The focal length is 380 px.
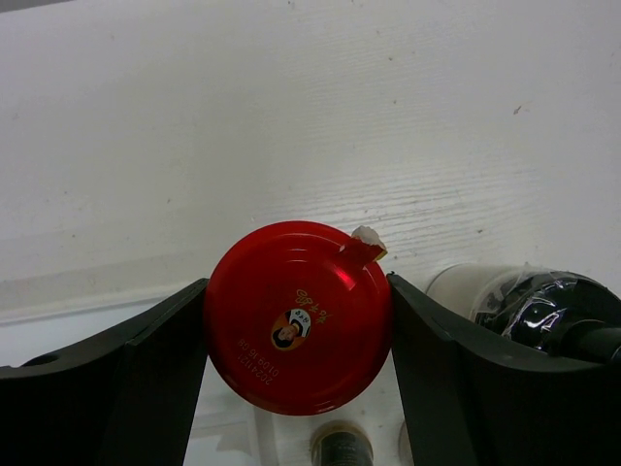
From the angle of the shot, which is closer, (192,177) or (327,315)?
(327,315)

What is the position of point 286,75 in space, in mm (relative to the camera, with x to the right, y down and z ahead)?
(-19, -116, 275)

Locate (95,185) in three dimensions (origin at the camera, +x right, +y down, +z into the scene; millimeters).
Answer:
(-155, -36, 271)

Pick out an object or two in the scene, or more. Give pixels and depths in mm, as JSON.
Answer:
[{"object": "red-capped jar", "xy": [296, 315], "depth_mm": 122}]

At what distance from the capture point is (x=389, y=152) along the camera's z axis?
0.269m

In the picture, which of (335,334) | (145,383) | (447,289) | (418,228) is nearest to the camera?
(145,383)

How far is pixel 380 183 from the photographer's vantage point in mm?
267

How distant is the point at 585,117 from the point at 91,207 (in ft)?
1.174

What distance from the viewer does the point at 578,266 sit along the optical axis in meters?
0.261

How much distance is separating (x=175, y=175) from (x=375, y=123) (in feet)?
0.483

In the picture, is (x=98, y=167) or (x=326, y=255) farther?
(x=98, y=167)

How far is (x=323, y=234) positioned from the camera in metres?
0.127

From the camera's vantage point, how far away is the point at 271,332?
12.2 centimetres

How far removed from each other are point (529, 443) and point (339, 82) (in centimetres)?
26.1

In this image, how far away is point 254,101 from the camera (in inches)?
10.77

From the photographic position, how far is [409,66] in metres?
0.273

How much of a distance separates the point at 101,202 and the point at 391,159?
208 mm

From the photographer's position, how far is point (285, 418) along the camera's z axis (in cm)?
25.7
